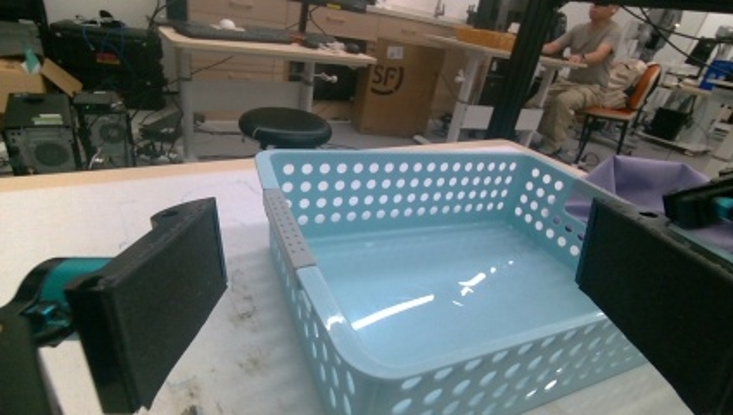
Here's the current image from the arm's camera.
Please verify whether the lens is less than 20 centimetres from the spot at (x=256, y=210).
no
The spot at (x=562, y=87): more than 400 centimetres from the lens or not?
no
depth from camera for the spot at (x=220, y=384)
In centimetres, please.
The spot at (x=220, y=384) sits about 20.4 centimetres away.
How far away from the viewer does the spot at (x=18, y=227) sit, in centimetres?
That's 29.1 centimetres.
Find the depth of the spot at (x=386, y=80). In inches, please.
Somewhere near 102.7 inches.
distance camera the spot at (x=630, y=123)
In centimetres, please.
Somewhere near 317.9 centimetres.
